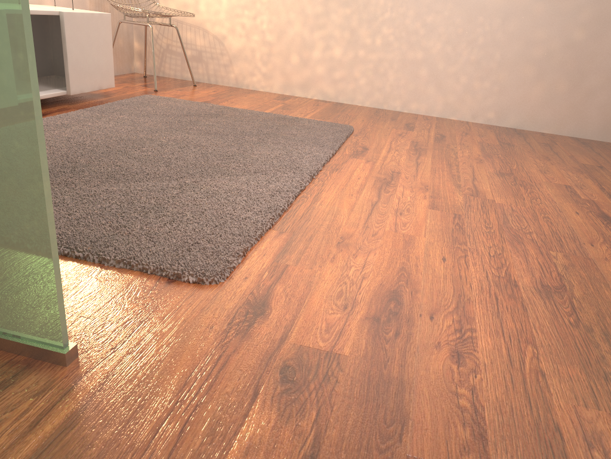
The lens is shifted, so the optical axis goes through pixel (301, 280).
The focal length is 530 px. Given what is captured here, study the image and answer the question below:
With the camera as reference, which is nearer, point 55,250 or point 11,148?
point 11,148

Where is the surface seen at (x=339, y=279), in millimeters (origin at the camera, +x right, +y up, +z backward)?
(92, 3, -1289)

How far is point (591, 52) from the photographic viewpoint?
3341mm

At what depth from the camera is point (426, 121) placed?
350 centimetres

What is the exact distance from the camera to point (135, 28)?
156 inches

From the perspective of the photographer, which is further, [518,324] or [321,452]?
[518,324]

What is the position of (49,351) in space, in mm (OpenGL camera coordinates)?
(-423, -118, -882)

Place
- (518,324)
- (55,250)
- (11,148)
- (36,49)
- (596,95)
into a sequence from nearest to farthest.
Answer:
1. (11,148)
2. (55,250)
3. (518,324)
4. (36,49)
5. (596,95)

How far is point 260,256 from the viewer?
1360 mm

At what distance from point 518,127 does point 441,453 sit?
337cm

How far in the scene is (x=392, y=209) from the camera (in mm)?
1807

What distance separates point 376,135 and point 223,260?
6.21ft

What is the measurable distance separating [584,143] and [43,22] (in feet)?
11.0

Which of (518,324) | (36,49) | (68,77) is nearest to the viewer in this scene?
(518,324)

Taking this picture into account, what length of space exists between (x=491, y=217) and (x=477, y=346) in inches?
35.3

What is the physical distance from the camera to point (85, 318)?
1023 millimetres

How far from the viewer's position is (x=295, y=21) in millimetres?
3679

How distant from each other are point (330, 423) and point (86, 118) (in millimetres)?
2166

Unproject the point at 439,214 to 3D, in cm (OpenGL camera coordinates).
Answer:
(47, 23, -181)

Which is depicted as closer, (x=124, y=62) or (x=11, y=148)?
(x=11, y=148)

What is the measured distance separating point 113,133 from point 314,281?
4.70 ft

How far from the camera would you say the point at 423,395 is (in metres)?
0.92

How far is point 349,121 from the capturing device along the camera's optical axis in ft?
10.5
